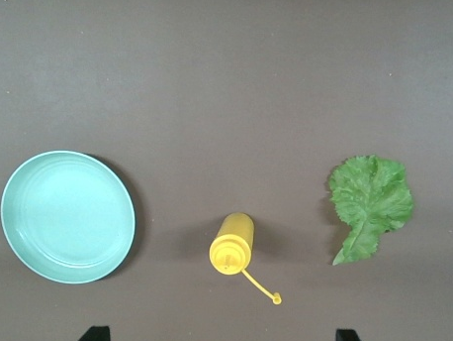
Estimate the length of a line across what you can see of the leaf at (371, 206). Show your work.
Actual size ≈ 14.1 cm
Edges: (369, 156), (373, 252)
Apparent size = √((373 − 369)² + (252 − 156)²) = 96 px
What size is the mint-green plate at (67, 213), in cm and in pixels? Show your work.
Actual size ≈ 19.7 cm
Edges: (1, 217), (135, 217)
Apparent size = 135 − 1 = 134 px
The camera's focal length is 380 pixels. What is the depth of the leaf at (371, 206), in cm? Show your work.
Depth = focal length × actual size / apparent size = 380 × 14.1 / 96 = 55.8 cm
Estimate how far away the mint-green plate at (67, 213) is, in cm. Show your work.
Depth = focal length × actual size / apparent size = 380 × 19.7 / 134 = 55.9 cm
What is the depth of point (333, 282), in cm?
58.5
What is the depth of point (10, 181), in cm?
54.7
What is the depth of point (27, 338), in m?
0.619
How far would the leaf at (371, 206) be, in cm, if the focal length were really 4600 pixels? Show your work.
Depth = focal length × actual size / apparent size = 4600 × 14.1 / 96 = 675.6 cm
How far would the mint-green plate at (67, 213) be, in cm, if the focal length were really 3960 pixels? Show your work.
Depth = focal length × actual size / apparent size = 3960 × 19.7 / 134 = 582.2 cm
